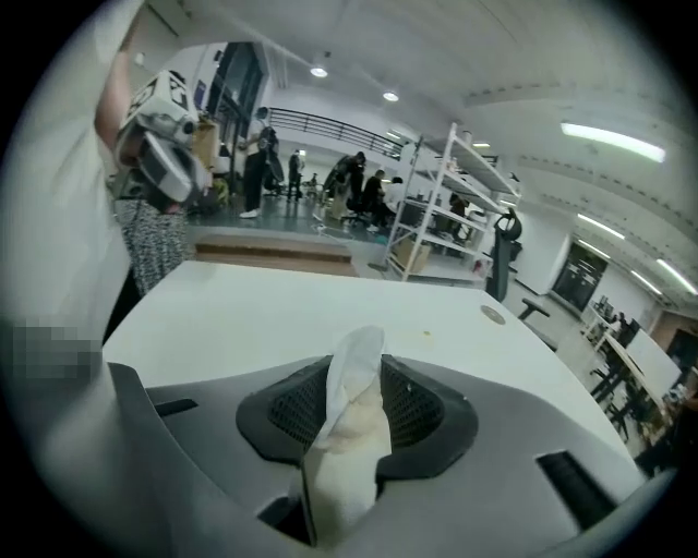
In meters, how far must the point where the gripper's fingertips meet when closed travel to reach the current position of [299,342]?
0.05

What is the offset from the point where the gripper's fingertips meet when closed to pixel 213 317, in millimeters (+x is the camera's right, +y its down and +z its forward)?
(-127, -16, 17)

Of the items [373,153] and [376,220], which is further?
[373,153]

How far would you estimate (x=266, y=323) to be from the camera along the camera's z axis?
0.458 ft

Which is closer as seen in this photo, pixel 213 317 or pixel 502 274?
pixel 213 317

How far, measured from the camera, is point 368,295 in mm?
222

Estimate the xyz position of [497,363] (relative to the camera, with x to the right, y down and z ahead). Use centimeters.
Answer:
(17.1, 10.4, 15.0)

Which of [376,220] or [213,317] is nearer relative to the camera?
[213,317]

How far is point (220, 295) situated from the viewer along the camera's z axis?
5.88 inches

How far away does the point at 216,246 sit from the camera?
1.42m

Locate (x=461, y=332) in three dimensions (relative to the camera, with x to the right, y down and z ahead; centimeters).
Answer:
(14.0, 7.4, 19.2)

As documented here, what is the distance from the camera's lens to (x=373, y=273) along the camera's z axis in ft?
7.24

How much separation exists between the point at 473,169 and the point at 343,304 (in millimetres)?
3001

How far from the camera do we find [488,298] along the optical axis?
1.049ft

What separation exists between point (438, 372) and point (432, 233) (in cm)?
253.5

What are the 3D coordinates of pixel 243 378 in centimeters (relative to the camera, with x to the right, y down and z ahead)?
(-7.8, 7.0, 9.0)

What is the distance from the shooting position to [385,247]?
2584 mm

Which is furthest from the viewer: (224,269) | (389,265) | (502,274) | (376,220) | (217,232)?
(376,220)

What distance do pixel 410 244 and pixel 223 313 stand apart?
6.887ft

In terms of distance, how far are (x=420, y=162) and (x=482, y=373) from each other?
2.44 meters

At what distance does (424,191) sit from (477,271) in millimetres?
2253

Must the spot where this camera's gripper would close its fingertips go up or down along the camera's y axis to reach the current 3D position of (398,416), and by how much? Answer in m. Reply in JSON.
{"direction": "down", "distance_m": 0.030}

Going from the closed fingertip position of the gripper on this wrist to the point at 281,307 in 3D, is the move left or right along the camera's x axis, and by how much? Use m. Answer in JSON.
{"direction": "left", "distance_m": 0.071}

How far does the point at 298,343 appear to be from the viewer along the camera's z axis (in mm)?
130

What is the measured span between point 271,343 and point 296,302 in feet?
0.20

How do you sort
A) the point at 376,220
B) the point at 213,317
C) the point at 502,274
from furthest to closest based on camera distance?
the point at 376,220 → the point at 502,274 → the point at 213,317

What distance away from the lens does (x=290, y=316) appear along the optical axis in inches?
6.10
